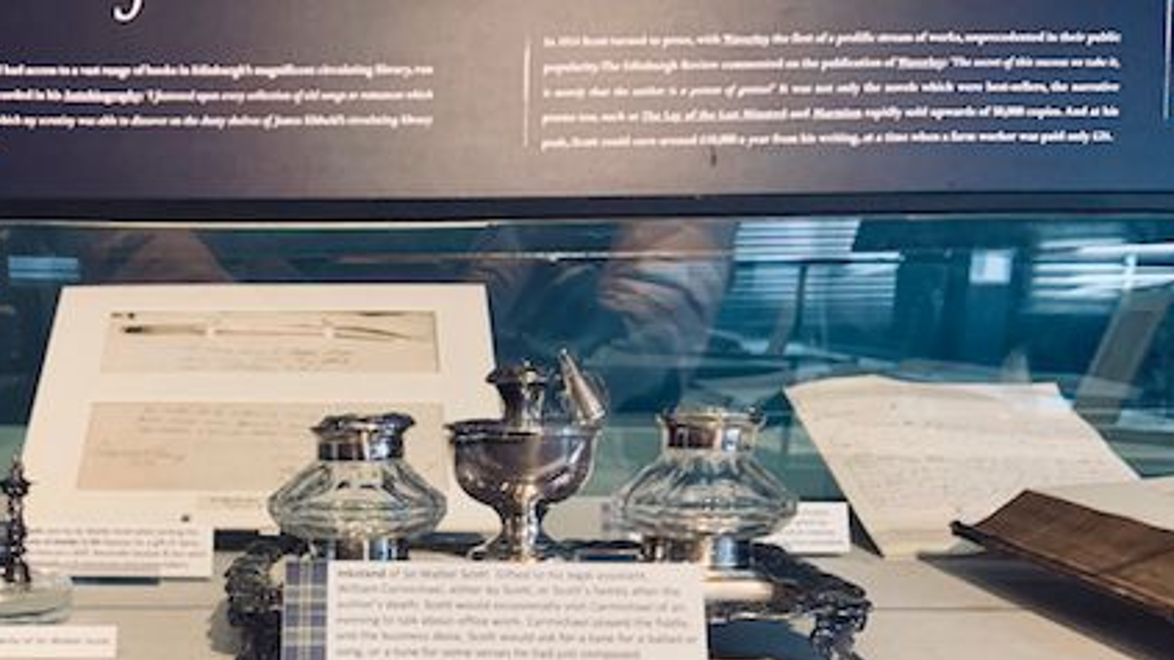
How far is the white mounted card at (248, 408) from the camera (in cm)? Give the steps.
Endpoints: (33, 405), (499, 408)
Actual span ≈ 38.1 cm
Apparent span = √((499 - 33)² + (408 - 405)²) = 466 px
Focal length ≈ 1510 px
Distance = focal length · actual span / apparent span = 1510 · 38.1 / 466 = 123.5 cm
